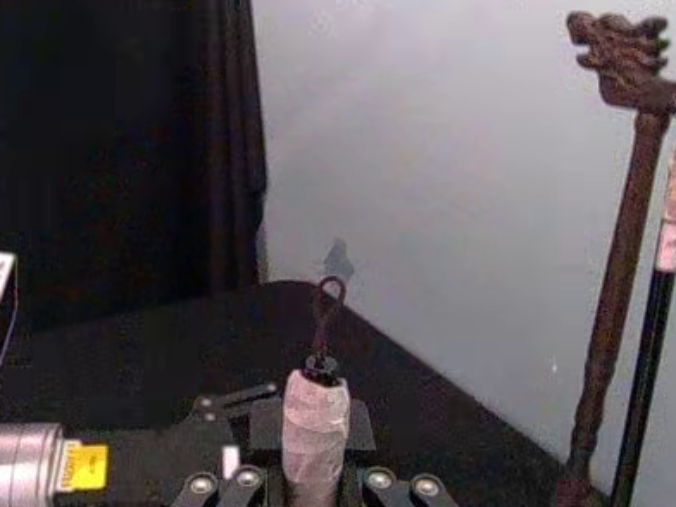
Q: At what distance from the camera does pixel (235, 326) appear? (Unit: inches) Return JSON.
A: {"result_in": 31.7}
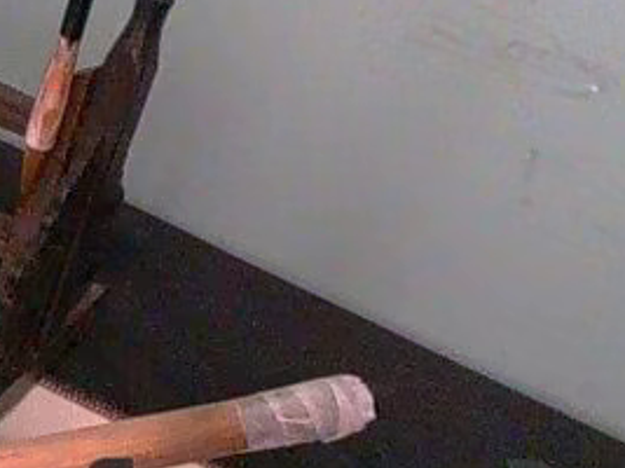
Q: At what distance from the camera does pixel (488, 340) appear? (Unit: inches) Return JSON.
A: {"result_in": 18.8}
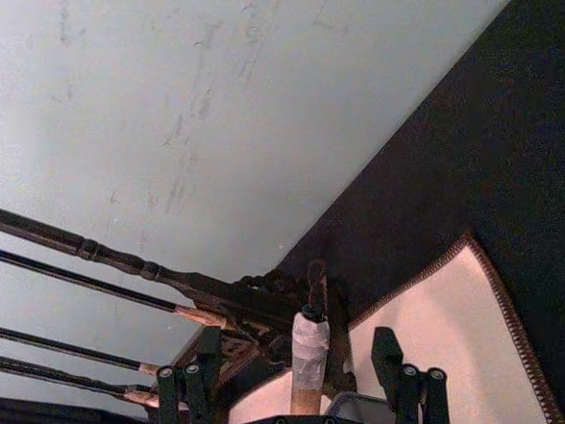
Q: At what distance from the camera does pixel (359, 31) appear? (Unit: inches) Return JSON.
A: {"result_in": 11.7}
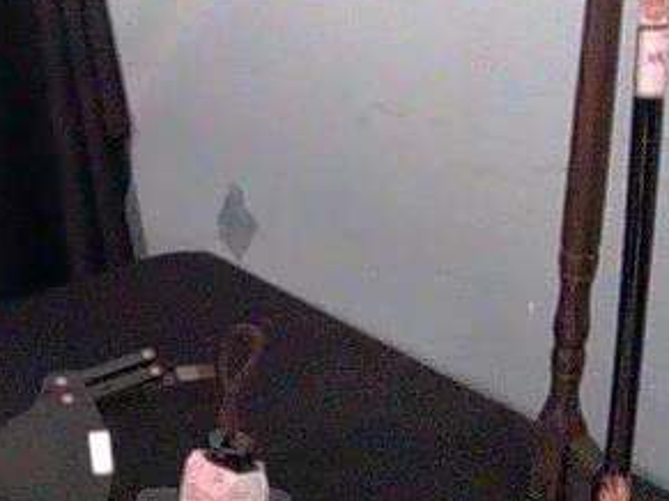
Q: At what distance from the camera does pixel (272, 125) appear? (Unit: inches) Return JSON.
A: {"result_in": 29.6}
